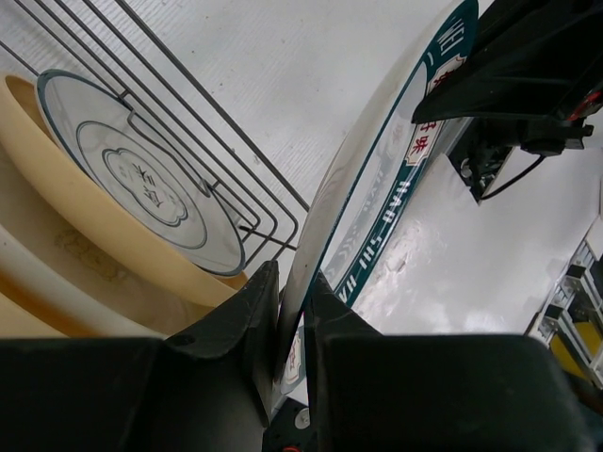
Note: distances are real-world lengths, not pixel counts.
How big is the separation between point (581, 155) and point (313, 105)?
26.34 inches

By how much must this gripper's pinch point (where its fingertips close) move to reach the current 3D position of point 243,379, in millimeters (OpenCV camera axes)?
(-6, 12, -80)

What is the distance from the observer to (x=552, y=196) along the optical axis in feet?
2.404

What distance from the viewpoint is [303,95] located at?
41.3 centimetres

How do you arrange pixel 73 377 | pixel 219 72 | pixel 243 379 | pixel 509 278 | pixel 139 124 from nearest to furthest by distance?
pixel 73 377, pixel 243 379, pixel 139 124, pixel 219 72, pixel 509 278

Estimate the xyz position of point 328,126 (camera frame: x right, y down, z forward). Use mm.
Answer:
(29, -124, 438)

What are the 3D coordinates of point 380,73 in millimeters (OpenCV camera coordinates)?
(96, -198, 462)

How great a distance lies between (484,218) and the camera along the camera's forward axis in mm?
629

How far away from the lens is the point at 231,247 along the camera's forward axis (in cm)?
30.5

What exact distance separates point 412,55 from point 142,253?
140 mm

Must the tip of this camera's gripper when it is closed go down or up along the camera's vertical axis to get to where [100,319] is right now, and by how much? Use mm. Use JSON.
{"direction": "down", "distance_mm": 23}

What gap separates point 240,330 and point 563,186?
873 mm

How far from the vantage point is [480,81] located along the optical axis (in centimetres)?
18.4

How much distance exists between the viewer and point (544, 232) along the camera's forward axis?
2.437 ft

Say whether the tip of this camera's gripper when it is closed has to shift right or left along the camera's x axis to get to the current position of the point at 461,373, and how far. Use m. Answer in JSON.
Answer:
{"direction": "right", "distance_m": 0.019}

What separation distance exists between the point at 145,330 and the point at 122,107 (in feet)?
0.726

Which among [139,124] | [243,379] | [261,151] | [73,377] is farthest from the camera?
[261,151]

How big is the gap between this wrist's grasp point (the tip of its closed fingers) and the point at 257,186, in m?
0.268

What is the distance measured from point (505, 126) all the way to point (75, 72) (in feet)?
1.776

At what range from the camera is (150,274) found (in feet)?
0.578

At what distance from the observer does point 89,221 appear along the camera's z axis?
6.33 inches

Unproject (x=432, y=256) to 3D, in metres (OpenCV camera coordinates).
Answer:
(0.201, 0.040, 0.576)

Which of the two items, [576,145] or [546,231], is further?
[546,231]

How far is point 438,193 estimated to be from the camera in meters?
0.556

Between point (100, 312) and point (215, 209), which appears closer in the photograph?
point (100, 312)

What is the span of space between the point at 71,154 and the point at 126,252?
0.065 meters
